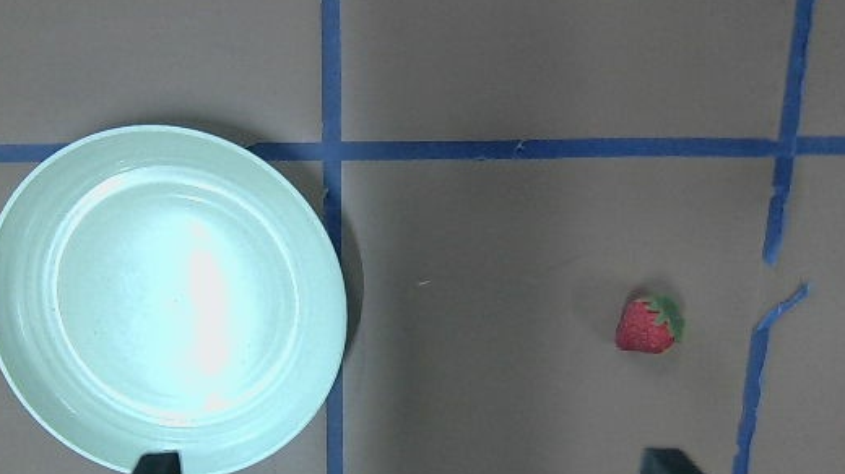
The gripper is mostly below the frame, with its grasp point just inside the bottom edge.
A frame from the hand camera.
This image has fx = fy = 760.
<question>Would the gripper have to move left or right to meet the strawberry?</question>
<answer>right</answer>
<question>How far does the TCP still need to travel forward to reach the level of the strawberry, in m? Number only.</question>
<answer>0.235</answer>
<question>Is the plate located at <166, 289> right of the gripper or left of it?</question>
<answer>left</answer>
